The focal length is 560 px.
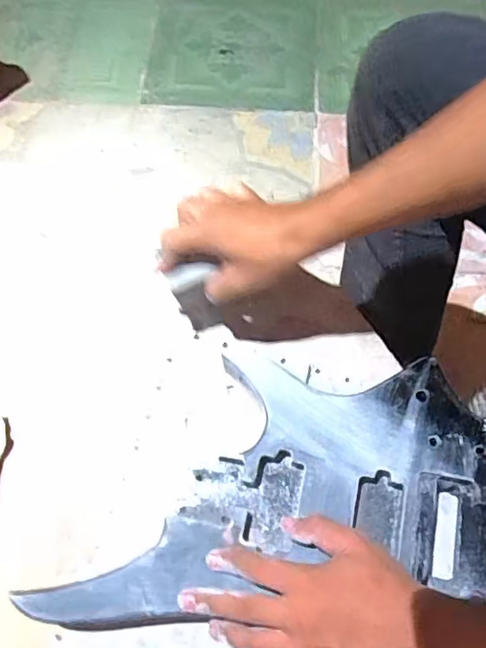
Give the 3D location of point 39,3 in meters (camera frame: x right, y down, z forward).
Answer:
(-0.484, -0.766, 1.425)

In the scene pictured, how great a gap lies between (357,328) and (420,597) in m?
0.266

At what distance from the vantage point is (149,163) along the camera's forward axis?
1.188 meters

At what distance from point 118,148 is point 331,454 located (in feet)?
3.070

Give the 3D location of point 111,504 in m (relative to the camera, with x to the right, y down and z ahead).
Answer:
(-0.113, 0.159, 0.488)

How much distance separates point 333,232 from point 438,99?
15.7cm

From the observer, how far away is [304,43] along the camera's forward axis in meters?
1.354

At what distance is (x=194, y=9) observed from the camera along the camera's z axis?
1.397m

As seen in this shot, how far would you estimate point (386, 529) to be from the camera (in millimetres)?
445

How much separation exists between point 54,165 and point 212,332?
31.60 inches

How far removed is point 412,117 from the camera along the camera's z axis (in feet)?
1.567

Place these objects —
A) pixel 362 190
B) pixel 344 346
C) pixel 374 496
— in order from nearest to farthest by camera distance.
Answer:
pixel 362 190 < pixel 374 496 < pixel 344 346

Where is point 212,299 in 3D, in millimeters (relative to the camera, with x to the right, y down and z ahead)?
(-26, -21, 515)

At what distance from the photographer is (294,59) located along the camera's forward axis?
1.328 meters

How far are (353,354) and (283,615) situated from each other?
25.2 centimetres

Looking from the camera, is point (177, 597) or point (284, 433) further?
point (284, 433)

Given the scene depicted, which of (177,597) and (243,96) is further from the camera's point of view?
(243,96)

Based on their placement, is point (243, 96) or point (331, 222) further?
point (243, 96)

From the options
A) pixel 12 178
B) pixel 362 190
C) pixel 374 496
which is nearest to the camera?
pixel 362 190

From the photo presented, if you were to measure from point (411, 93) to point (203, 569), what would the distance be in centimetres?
42.0

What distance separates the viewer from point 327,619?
0.372 meters

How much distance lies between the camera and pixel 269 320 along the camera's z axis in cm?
56.7

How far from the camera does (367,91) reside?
0.486 metres
